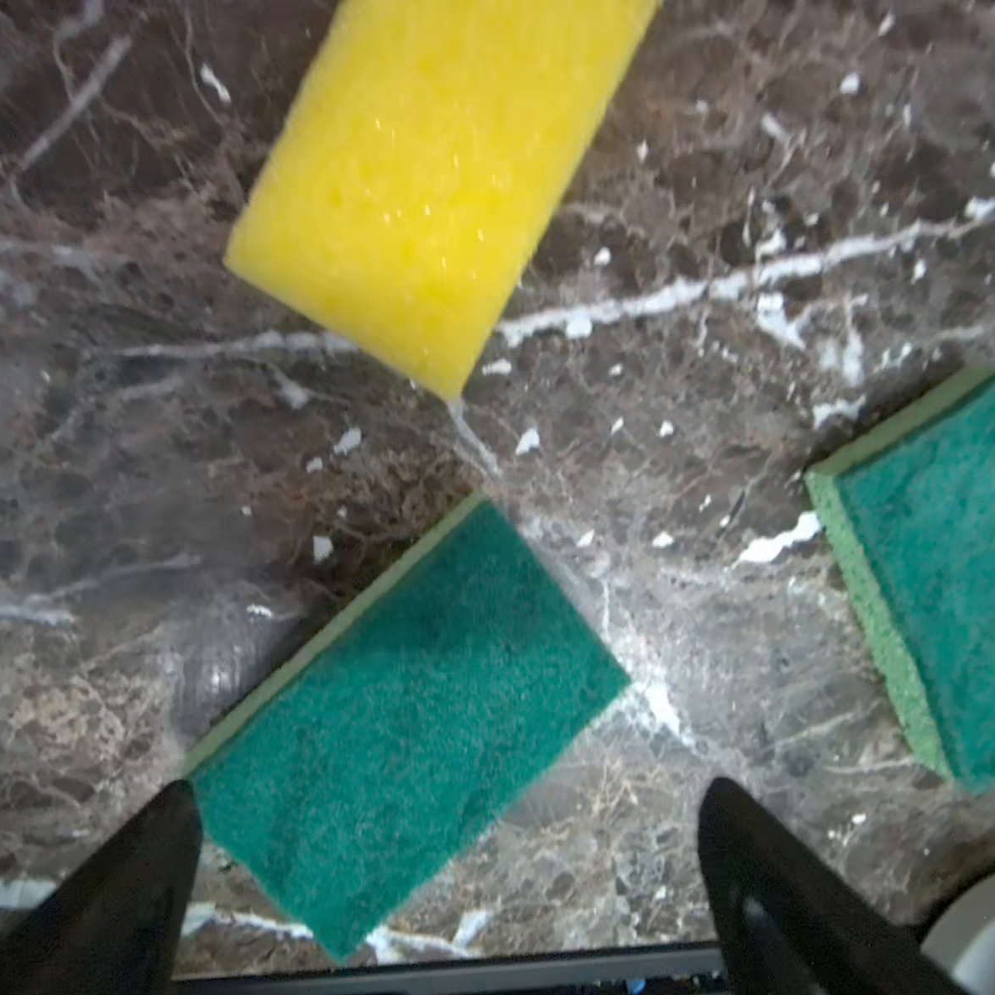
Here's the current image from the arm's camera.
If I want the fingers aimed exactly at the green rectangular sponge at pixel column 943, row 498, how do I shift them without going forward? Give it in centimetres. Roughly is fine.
right by 16 and up by 1
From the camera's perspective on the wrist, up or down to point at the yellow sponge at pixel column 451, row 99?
up
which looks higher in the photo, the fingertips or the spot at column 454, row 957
the fingertips
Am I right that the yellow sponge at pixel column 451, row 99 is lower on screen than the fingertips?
no
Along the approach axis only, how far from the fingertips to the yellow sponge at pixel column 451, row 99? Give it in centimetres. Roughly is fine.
11
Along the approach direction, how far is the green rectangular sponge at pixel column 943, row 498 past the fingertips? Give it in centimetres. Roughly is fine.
9
